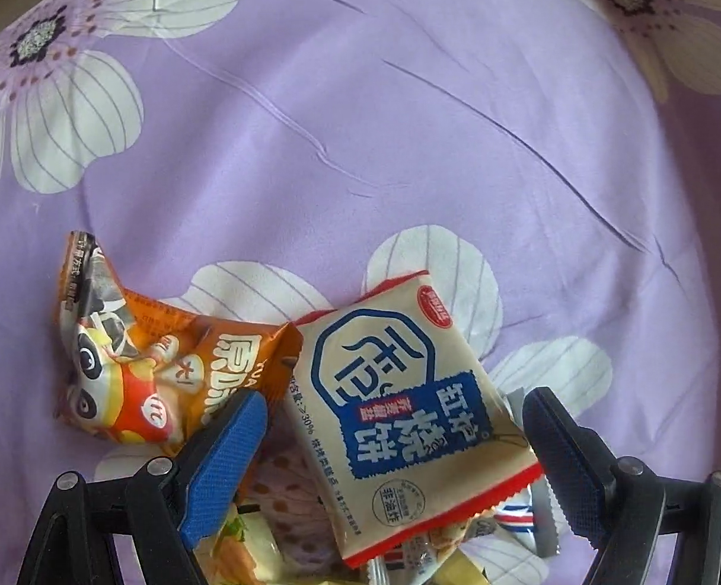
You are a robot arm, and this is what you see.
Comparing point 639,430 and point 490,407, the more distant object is point 639,430.
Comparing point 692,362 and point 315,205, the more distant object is point 692,362.
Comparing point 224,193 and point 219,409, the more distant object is point 224,193.
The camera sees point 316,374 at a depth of 122 mm.
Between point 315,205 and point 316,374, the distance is 67 mm.
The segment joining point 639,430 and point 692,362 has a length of 78 mm.
